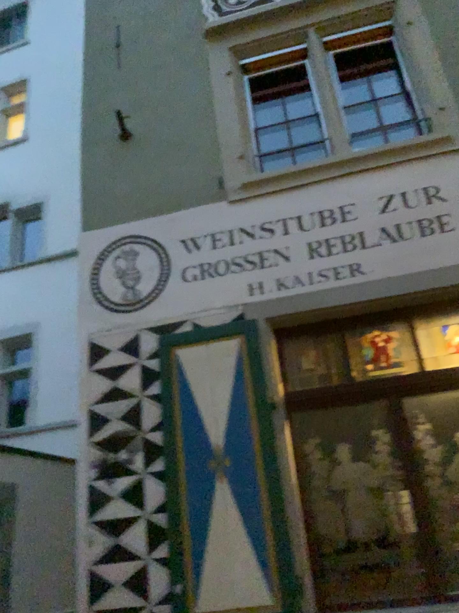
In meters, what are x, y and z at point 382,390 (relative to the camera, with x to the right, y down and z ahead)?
(1.07, 0.62, 3.56)

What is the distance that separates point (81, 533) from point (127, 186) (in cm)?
282

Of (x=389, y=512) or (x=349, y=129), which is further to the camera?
(x=349, y=129)

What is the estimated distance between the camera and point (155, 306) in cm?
403

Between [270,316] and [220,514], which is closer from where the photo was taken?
[220,514]

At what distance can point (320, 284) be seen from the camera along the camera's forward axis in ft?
12.3

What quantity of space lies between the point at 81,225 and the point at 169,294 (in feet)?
3.85

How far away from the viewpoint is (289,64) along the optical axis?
4.73 meters

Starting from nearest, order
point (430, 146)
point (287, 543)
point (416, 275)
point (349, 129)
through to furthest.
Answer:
1. point (287, 543)
2. point (416, 275)
3. point (430, 146)
4. point (349, 129)

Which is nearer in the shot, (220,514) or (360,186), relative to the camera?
(220,514)

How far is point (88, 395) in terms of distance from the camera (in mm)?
3867

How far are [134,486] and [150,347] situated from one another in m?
0.99

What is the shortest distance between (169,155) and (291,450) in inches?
108

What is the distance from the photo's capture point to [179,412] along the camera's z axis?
140 inches

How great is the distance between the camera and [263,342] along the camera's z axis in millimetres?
3635

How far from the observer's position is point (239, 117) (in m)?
4.57

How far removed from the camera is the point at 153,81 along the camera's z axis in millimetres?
4902

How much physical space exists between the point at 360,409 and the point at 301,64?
123 inches

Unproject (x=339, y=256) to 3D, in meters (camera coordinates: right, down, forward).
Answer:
(0.82, -0.32, 3.79)

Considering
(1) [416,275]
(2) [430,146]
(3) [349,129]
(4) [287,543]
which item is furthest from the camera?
(3) [349,129]

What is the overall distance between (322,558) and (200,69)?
4.21 m

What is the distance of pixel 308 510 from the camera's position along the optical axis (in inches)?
134

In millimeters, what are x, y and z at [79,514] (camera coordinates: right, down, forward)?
(-1047, 1501, 3596)
